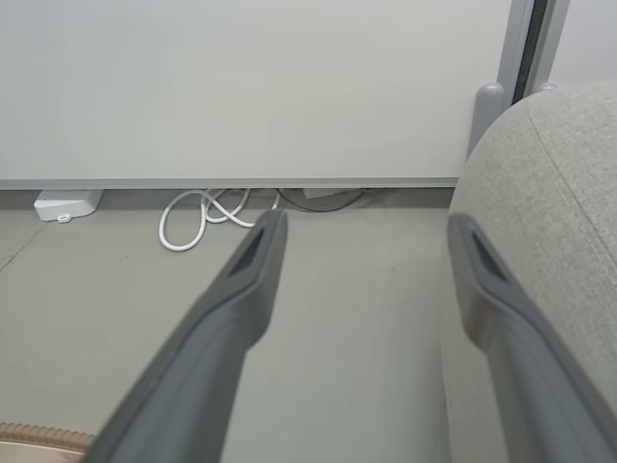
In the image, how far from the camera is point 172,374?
7.0 centimetres

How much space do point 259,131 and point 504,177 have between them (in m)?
0.443

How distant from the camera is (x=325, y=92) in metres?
0.573

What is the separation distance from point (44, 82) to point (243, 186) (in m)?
0.312

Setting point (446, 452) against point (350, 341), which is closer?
point (446, 452)

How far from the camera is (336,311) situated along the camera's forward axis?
1.871ft

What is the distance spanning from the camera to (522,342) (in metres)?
0.065

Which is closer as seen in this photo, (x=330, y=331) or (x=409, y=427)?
(x=409, y=427)

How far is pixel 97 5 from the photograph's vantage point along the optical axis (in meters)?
0.533

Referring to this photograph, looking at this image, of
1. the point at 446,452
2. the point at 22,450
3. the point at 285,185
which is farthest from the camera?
the point at 285,185

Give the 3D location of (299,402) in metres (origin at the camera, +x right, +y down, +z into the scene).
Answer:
(-0.010, 0.193, 0.481)

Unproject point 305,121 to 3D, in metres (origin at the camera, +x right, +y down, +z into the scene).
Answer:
(-0.006, -0.164, 0.609)

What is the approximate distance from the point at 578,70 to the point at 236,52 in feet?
1.555

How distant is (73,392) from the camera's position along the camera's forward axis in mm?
521

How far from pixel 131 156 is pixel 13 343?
299mm

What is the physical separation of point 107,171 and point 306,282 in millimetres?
380

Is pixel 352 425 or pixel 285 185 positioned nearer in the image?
pixel 352 425

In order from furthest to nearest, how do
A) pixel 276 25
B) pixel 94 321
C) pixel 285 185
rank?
pixel 285 185 > pixel 94 321 > pixel 276 25

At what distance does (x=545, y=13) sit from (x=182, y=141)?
549mm

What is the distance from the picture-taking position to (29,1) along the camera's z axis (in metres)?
0.540

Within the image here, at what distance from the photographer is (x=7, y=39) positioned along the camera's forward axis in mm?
579

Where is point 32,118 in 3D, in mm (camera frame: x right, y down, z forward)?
(-416, -172, 659)

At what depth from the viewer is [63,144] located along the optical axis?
684mm
